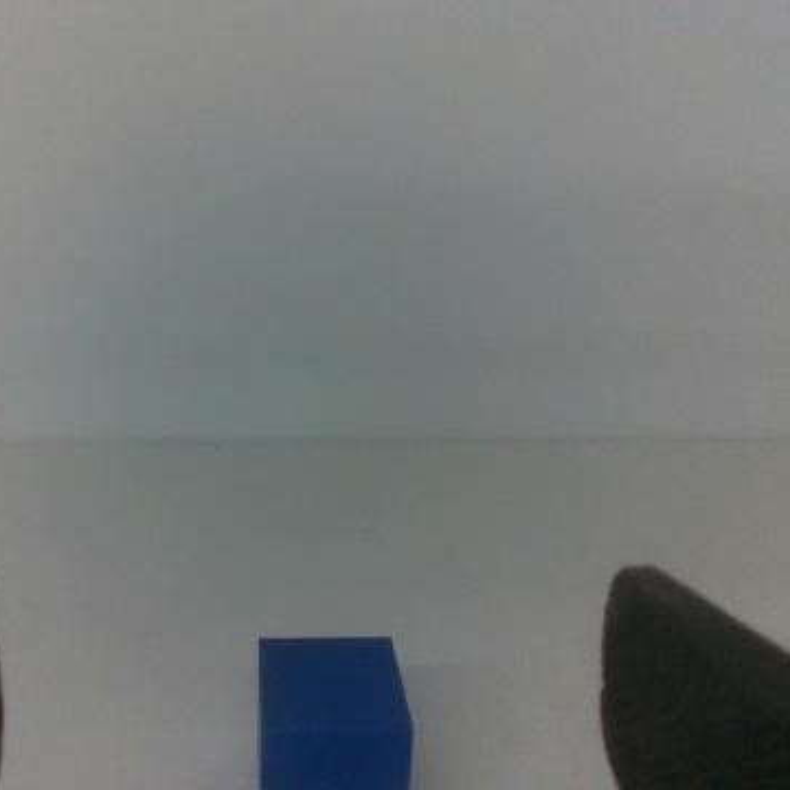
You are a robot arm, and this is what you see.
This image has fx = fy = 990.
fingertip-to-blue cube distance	9 inches
